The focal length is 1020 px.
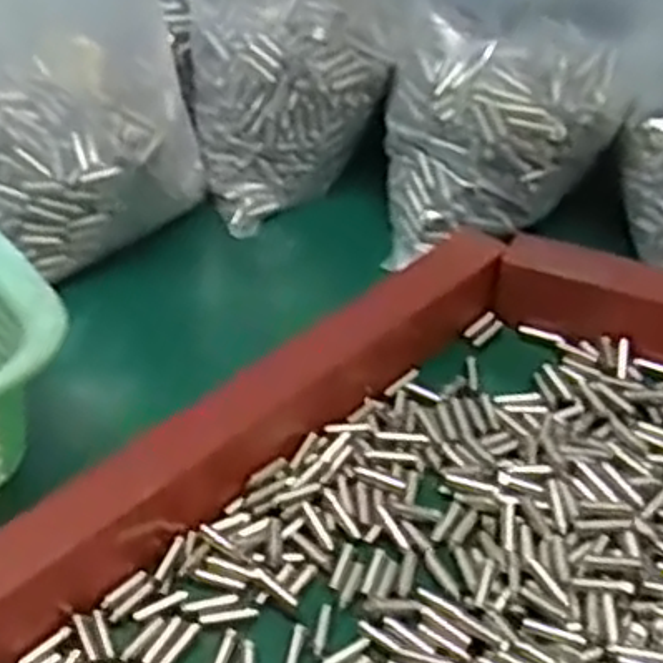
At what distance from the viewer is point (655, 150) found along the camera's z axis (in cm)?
49.2

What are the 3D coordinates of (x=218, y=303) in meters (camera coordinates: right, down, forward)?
(-0.068, -0.017, 0.603)

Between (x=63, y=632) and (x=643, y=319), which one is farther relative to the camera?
(x=643, y=319)

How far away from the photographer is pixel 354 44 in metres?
0.54

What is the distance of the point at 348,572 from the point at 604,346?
0.556 feet

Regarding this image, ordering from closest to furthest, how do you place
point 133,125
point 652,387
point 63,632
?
point 63,632
point 652,387
point 133,125

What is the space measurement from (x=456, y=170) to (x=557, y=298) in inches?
3.50

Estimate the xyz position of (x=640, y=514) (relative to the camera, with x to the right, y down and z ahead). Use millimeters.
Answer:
(115, 68, 386)

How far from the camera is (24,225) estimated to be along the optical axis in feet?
1.61

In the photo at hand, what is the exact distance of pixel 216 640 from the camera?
35.9 cm

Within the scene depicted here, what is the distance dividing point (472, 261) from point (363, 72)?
12.8 centimetres

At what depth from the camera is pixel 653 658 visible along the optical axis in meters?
0.34

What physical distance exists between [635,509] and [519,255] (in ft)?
0.46

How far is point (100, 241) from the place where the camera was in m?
0.51

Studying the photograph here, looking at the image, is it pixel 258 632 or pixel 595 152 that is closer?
pixel 258 632

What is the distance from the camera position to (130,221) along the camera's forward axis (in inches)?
20.42

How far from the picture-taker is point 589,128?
1.631ft

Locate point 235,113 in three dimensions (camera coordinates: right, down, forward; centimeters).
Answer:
(-5.3, -11.8, 55.1)

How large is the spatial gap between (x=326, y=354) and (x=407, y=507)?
73mm

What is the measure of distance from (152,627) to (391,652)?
86 mm

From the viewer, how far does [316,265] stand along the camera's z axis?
24.15 inches

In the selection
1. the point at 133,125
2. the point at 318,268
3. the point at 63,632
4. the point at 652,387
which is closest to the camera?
the point at 63,632

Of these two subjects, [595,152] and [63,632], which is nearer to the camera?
[63,632]
